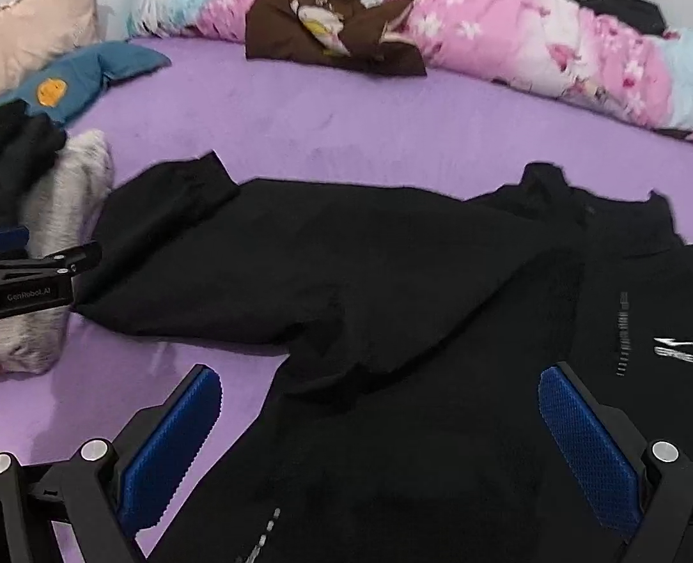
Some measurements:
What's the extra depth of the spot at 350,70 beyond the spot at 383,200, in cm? about 35.2 centimetres
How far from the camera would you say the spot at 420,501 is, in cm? about 25.1 centimetres
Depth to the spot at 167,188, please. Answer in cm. about 46.3 centimetres
